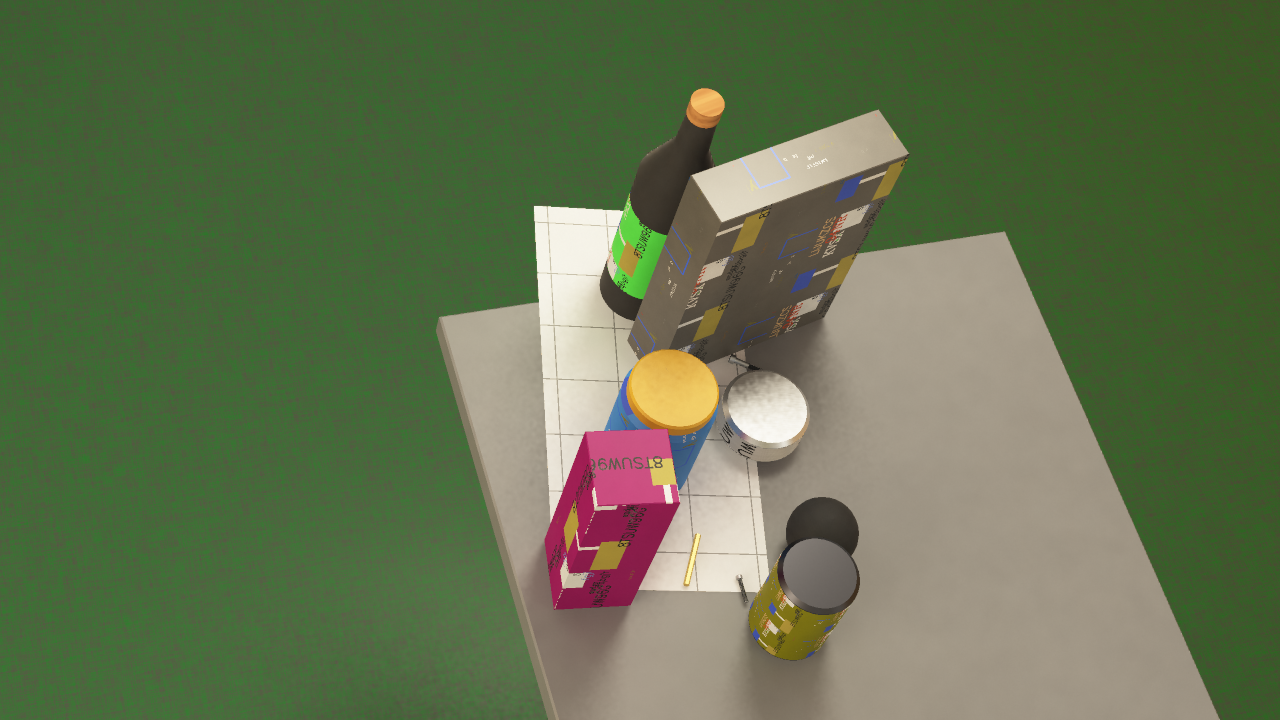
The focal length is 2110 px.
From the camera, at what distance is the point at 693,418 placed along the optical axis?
183.5 cm

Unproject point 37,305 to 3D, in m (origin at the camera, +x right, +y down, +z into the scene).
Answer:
(-0.789, -0.071, 2.769)

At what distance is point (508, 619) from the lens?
2.678 m

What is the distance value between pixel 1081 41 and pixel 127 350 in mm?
1593

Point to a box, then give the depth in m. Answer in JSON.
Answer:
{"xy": [611, 518], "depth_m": 1.726}

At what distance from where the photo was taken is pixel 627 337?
2037 millimetres

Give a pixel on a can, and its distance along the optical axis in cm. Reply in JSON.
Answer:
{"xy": [762, 415], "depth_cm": 198.2}

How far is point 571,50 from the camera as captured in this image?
3.168 metres

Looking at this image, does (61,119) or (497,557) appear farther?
(61,119)

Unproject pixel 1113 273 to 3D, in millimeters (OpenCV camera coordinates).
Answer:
(708, -129, 3161)

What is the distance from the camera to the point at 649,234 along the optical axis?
75.93 inches

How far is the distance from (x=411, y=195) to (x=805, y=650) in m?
1.291

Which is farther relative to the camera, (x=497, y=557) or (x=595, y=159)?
(x=595, y=159)

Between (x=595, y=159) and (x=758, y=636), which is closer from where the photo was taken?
(x=758, y=636)

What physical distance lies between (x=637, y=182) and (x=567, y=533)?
1.077ft

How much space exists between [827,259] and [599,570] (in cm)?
37.9

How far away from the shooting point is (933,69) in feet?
10.809

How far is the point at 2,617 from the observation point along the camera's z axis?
2.546 meters

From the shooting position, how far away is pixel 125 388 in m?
2.734
